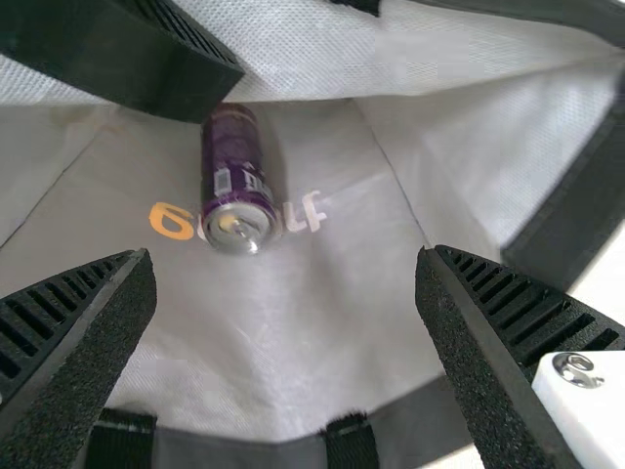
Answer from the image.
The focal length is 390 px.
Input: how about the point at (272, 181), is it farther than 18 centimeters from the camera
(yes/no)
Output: yes
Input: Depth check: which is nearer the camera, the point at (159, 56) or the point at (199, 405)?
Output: the point at (159, 56)
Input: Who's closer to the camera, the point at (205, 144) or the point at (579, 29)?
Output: the point at (579, 29)
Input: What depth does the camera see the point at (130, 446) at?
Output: approx. 16.5 centimeters
